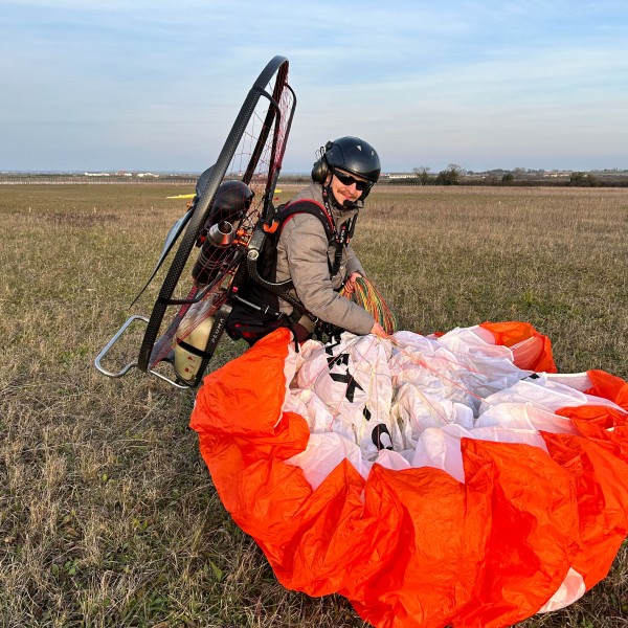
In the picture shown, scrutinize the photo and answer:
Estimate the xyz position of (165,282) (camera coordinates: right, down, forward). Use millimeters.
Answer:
(-615, -133, 2268)

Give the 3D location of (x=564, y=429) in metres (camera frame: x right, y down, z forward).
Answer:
(1.24, 0.57, 2.70)

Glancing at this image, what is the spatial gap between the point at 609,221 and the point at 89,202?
25209mm

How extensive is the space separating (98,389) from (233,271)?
2.24m

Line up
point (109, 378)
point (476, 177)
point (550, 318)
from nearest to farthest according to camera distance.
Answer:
1. point (109, 378)
2. point (550, 318)
3. point (476, 177)

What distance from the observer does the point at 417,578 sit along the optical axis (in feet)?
7.02

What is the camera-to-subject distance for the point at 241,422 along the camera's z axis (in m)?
2.66

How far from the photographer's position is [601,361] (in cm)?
544

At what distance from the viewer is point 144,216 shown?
20.0 meters

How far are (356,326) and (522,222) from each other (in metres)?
15.6

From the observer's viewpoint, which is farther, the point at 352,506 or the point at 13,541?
the point at 13,541

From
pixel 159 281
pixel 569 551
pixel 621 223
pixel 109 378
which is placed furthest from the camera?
pixel 621 223

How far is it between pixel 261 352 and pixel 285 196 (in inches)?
1304

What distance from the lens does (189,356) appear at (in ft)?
10.8

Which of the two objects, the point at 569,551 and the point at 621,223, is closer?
the point at 569,551

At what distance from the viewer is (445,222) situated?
1762 cm

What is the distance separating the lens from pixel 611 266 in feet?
32.3

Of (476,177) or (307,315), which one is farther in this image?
(476,177)

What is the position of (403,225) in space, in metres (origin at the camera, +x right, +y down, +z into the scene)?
(2.75, -2.71, 16.75)

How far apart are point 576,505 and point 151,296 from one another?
6815mm

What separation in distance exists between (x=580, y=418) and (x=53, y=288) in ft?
23.9

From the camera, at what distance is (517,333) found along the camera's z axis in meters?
3.96

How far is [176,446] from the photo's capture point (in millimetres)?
3879
